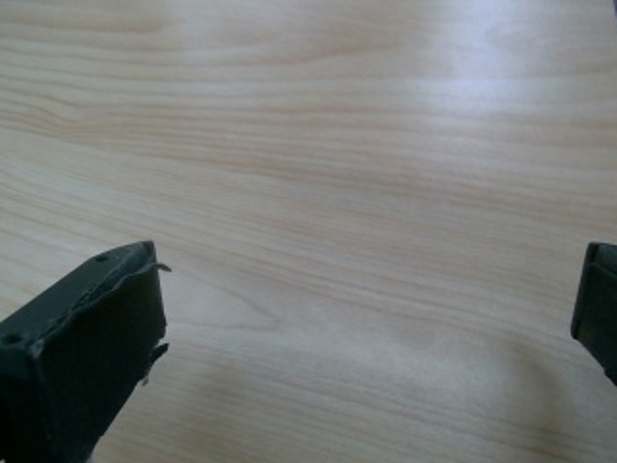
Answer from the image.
Point (457, 323) — depth, in mm? 109
Point (359, 29) — depth, in mm? 187
Point (569, 116) — depth, in mm? 148
Point (182, 390) — depth, in mm? 106
Point (357, 311) — depth, in mm? 113
Point (317, 419) — depth, in mm? 99
